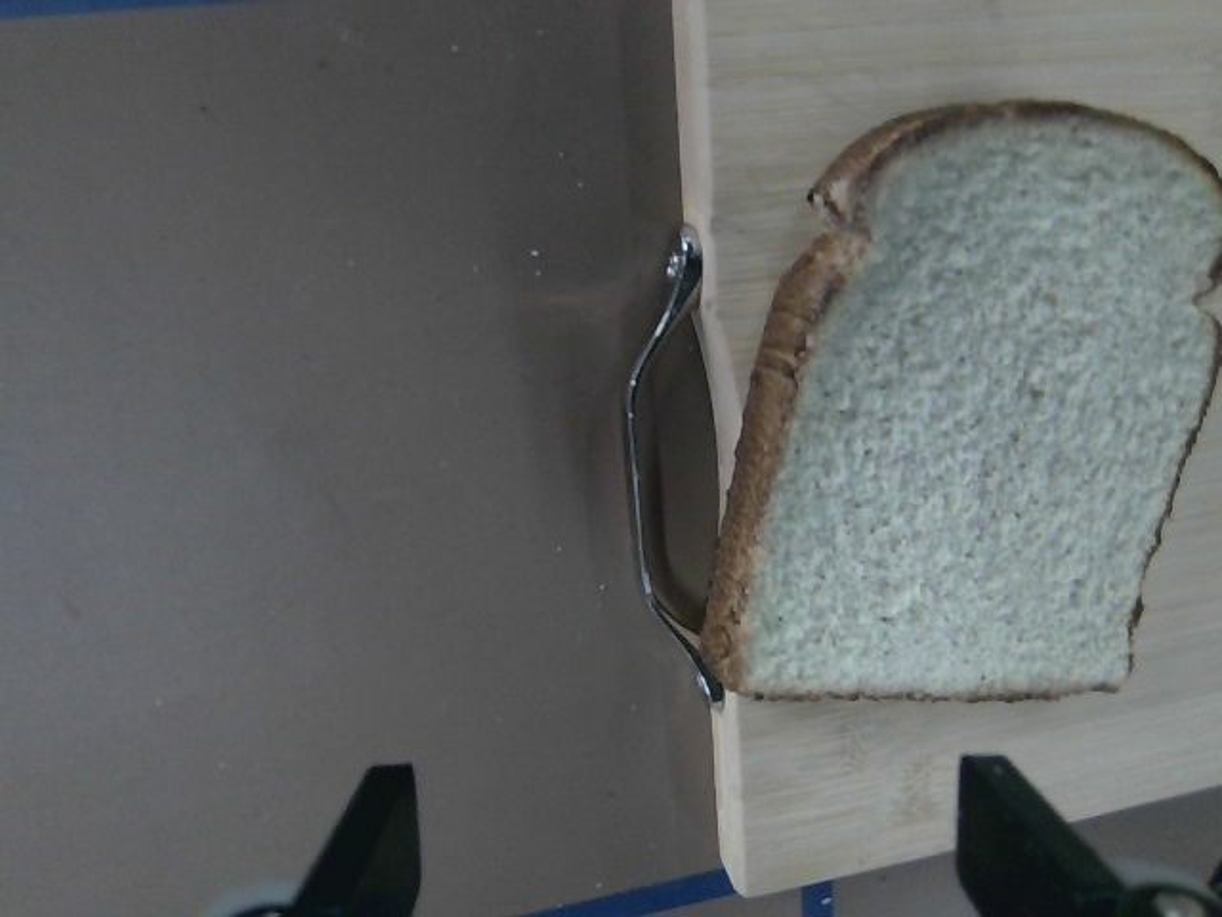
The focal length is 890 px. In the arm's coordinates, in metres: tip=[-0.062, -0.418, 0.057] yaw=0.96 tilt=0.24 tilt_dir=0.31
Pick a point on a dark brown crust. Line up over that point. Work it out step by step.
Dark brown crust: pixel (804, 297)
Spot straight below the gripper: (611, 626)
Offset right in the picture ~ 0.037 m
Offset up in the picture ~ 0.082 m
Picture right, in the arm's axes = (cos(yaw), sin(yaw)) = (cos(0.96), sin(0.96)) = (0.574, 0.819)
Picture up, in the arm's axes = (-sin(yaw), cos(yaw)) = (-0.819, 0.574)
Move = offset right * picture right + offset up * picture up = 0.037 * (0.574, 0.819) + 0.082 * (-0.819, 0.574) = (-0.046, 0.077) m
Goal = tip + move = (-0.062, -0.418) + (-0.046, 0.077) = (-0.108, -0.341) m
Distance to move = sqrt((-0.046)**2 + 0.077**2) = 0.090 m
Lined up to begin with (within 0.02 m)? 0.090 >= 0.02, so no
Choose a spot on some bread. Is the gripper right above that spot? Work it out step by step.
Bread: pixel (982, 381)
Spot straight below the gripper: (611, 626)
Offset right in the picture ~ 0.077 m
Offset up in the picture ~ 0.063 m
Picture right, in the arm's axes = (cos(yaw), sin(yaw)) = (cos(0.96), sin(0.96)) = (0.574, 0.819)
Picture up, in the arm's axes = (-sin(yaw), cos(yaw)) = (-0.819, 0.574)
Move = offset right * picture right + offset up * picture up = 0.077 * (0.574, 0.819) + 0.063 * (-0.819, 0.574) = (-0.007, 0.099) m
Goal = tip + move = (-0.062, -0.418) + (-0.007, 0.099) = (-0.069, -0.319) m
Distance to move = sqrt((-0.007)**2 + 0.099**2) = 0.099 m
Lined up (within 0.02 m)? 0.099 >= 0.02, so no
